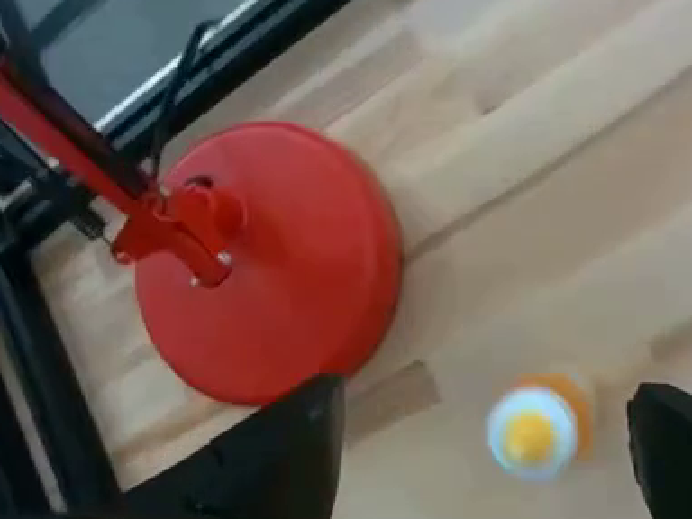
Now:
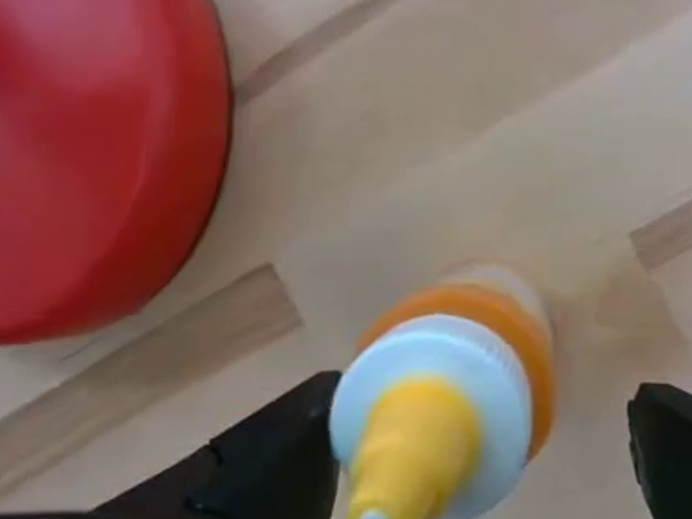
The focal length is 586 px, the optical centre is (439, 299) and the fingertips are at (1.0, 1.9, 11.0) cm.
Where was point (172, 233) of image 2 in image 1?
[367, 342]
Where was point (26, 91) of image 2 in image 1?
[293, 262]
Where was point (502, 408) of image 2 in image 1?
[558, 429]
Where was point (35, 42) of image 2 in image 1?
[300, 233]
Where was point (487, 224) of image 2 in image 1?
[559, 335]
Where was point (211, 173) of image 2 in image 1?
[389, 306]
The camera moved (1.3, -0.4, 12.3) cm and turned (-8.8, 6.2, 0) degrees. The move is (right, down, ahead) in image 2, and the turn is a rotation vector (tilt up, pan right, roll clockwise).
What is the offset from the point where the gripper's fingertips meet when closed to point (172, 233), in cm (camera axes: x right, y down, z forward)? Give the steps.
In image 1: (367, 342)
Lens distortion: small
Corrected for the turn = (367, 342) rotated by (8.8, -6.2, 0) degrees = (301, 252)
Disparity in x = 301 − 172 = 129 px
Pixels from centre = 301 − 439 = -138 px
Depth = (focal length × move right − pixels from centre × move ahead) / disparity = (586 × 1.3 − (-138) × 12.3) / 129 = (761.8 − (-1697.4)) / 129 = 2459.2 / 129 = 19.1 cm
Right of the camera = (x − centre x) × depth / focal length = (172 − 439) × 19.1 / 586 = -8.7 cm
Down from the camera = (y − centre y) × depth / focal length = (233 − 299) × 19.1 / 586 = -2.2 cm
From the fingertips = (right, down, depth) − fingertips = (-8.7, -2.2, 19.1) − (1.0, 1.9, 11.0) = (-9.7, -4.1, 8.1) cm
Is that point where the fingertips would close? no
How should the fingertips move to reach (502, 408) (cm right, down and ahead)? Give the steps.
In image 1: (558, 429)
Lens distortion: small
Corrected for the turn = (558, 429) rotated by (8.8, -6.2, 0) degrees = (491, 336)
Disparity in y = 336 − 408 = -72 px
Pixels from centre = 336 − 299 = 37 px
Depth = (focal length × move down − pixels from centre × move ahead) / disparity = (586 × (-0.4) − 37 × 12.3) / (-72) = (-234.4 − 455.1) / (-72) = -689.5 / (-72) = 9.6 cm
Right of the camera = (x − centre x) × depth / focal length = (502 − 439) × 9.6 / 586 = 1.0 cm
Down from the camera = (y − centre y) × depth / focal length = (408 − 299) × 9.6 / 586 = 1.8 cm
From the fingertips = (right, down, depth) − fingertips = (1.0, 1.8, 9.6) − (1.0, 1.9, 11.0) = (0.0, -0.1, -1.4) cm
Is that point where the fingertips would close? yes
